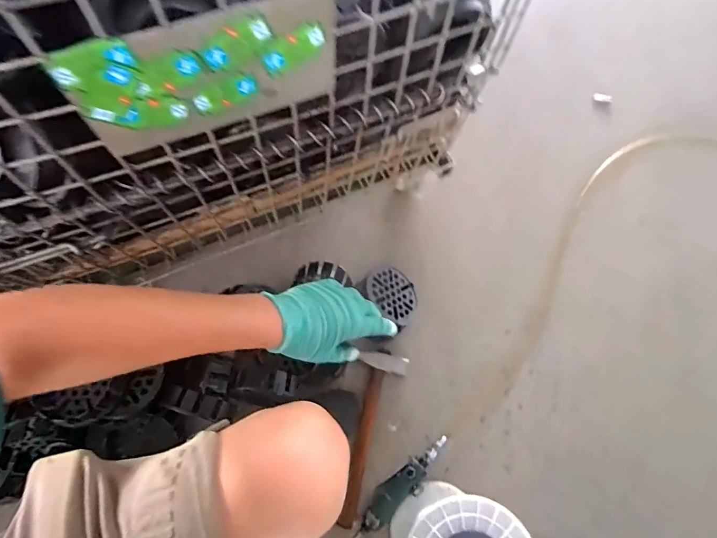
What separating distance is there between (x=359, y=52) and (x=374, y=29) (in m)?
0.041

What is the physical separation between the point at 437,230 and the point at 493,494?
1.798 feet

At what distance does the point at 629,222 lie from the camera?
3.138ft

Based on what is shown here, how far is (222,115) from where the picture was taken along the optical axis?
0.455 m

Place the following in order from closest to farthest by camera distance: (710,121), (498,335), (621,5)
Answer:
(498,335) → (710,121) → (621,5)

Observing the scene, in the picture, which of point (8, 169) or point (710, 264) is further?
point (710, 264)

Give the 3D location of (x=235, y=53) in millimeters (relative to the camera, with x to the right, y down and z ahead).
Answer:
(-116, -203, 399)

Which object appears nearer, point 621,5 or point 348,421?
point 348,421

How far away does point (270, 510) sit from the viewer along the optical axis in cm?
32.6

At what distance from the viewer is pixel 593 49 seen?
1.152 meters

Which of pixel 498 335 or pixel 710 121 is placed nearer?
pixel 498 335

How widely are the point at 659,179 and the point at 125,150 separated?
3.474 ft

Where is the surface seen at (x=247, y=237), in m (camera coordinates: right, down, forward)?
(-0.212, -0.059, 0.791)

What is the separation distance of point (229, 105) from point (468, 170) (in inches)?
24.19

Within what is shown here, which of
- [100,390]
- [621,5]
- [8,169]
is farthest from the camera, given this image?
[621,5]

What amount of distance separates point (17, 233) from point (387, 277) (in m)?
0.587

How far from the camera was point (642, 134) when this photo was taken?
1024 mm

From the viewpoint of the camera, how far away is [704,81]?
108.7cm

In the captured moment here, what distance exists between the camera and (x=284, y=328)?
442mm

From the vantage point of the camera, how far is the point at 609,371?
33.47 inches

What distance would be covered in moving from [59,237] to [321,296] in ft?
1.157

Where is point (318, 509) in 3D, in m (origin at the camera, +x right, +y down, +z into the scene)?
(-0.034, 0.201, 0.336)

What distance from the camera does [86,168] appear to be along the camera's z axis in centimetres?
44.9
